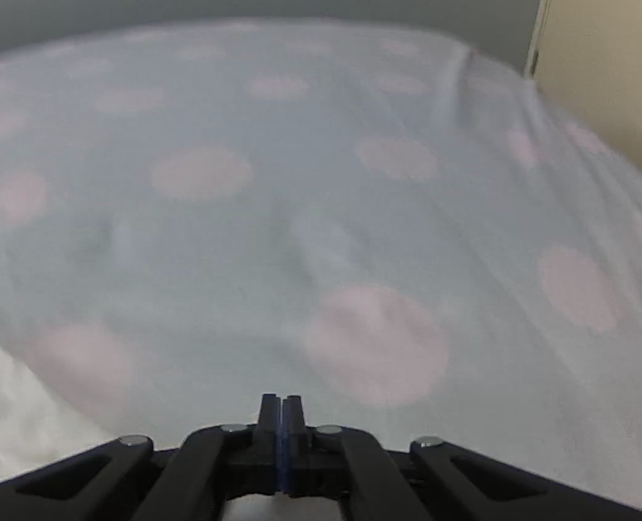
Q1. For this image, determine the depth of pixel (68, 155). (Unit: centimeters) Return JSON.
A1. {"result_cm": 33.8}

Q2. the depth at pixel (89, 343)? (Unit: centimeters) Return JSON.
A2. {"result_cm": 20.6}

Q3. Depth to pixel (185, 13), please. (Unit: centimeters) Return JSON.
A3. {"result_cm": 123.6}

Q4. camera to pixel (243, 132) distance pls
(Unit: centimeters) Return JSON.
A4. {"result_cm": 37.5}

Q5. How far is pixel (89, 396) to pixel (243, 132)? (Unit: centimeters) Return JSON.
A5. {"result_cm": 25.8}

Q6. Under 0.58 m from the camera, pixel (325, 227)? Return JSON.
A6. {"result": true}

